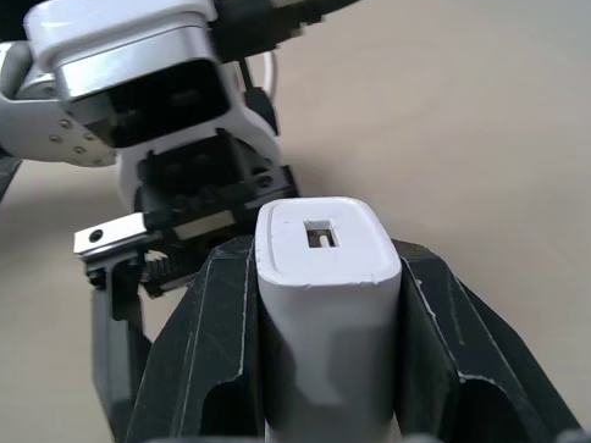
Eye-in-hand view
Operator: From the camera's point of view, is the white charger more than 200 millimeters away? Answer skip if you can't see it.
Robot: No
Operator: For this image, determine the depth of the point at (49,123).
Robot: 228 millimeters
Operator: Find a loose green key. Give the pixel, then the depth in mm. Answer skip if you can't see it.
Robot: skip
